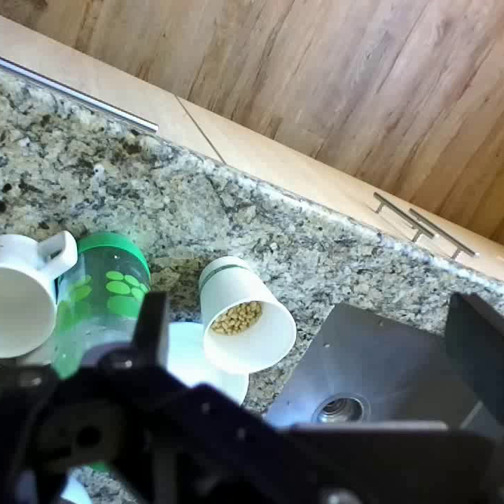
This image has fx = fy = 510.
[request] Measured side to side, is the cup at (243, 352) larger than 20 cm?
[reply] No
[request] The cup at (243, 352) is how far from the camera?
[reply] 530 mm, roughly.
